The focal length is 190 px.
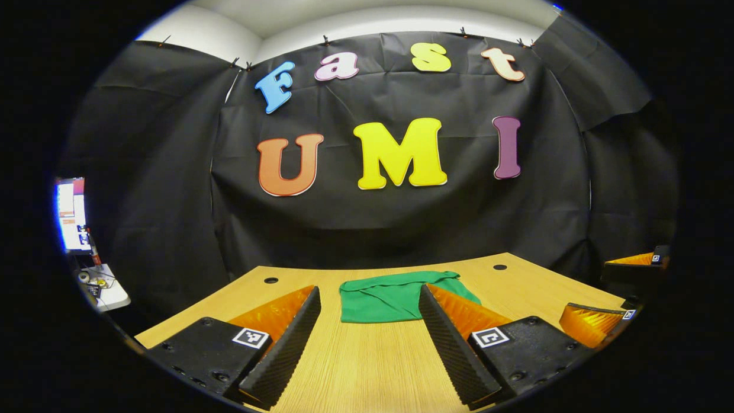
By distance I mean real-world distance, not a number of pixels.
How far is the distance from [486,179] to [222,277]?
1.258m

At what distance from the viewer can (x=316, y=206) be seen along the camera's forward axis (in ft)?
2.340

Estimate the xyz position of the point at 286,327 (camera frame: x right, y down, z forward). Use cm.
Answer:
(-4.5, 7.8, 8.0)

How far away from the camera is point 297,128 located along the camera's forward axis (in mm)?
720

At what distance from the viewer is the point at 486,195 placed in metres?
0.624

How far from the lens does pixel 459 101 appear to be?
570 mm

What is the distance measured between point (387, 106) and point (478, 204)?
1.788 feet

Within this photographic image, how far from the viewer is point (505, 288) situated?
40.1 centimetres

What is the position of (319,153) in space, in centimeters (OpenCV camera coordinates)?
(-19.1, -24.1, 72.1)

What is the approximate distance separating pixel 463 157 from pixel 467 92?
326mm

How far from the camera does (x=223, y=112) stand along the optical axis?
0.669 m

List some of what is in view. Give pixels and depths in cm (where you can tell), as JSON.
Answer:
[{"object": "black wall cloth", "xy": [399, 222], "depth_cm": 68.9}, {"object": "wooden counter", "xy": [364, 369]}, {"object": "lit screen", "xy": [71, 215]}]

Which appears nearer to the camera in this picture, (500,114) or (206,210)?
(500,114)

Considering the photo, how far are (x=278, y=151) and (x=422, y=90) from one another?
2.158 feet

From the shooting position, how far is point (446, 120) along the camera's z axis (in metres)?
0.597

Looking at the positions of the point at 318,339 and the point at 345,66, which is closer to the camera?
the point at 318,339

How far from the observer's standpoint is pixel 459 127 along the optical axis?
59.0cm

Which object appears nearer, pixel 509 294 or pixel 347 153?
pixel 509 294
